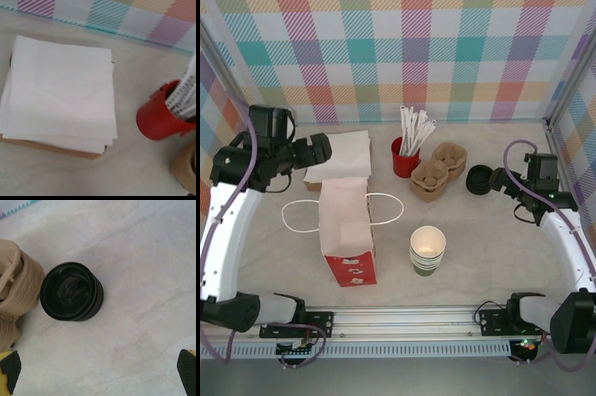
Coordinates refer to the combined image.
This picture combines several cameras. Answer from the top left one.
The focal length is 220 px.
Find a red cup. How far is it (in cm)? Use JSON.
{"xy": [161, 118], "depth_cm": 42.2}
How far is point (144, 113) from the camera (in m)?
0.474
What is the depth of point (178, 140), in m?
0.515
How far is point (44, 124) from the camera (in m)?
0.389
